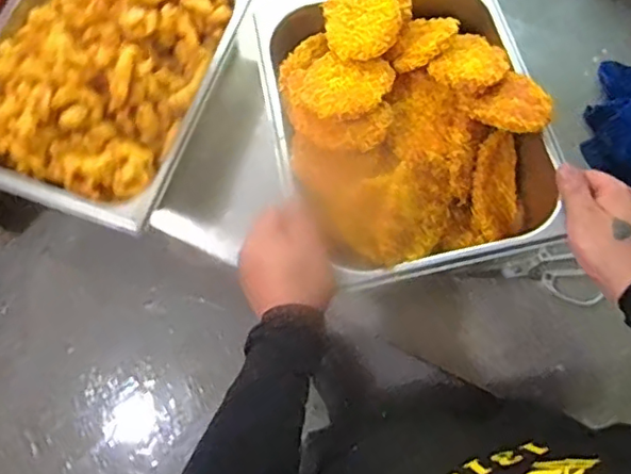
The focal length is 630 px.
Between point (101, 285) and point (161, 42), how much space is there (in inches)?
37.78

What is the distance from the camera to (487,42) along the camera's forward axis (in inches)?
25.12

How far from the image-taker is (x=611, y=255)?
20.89 inches

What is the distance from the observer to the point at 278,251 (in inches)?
21.25

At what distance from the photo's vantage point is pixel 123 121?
690 millimetres

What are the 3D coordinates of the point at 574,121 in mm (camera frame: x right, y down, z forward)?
(325, -146, 765)

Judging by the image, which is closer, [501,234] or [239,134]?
[501,234]

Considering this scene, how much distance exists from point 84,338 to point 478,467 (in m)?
1.330

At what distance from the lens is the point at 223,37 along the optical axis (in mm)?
707

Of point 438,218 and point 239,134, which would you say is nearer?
point 438,218

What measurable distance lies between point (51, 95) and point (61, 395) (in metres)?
1.071

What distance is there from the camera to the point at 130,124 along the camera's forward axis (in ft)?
2.271

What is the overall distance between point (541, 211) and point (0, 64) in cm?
59.2

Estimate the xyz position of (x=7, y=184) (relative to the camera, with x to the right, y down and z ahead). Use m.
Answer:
(-0.314, -0.057, 0.656)

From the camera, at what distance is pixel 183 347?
5.072 feet

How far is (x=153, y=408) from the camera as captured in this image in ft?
5.073

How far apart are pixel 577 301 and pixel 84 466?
4.021ft

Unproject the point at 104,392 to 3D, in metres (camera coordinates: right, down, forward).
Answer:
(-0.483, 0.345, 1.547)

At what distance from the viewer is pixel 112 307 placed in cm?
155.1

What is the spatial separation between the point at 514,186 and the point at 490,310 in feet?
0.521
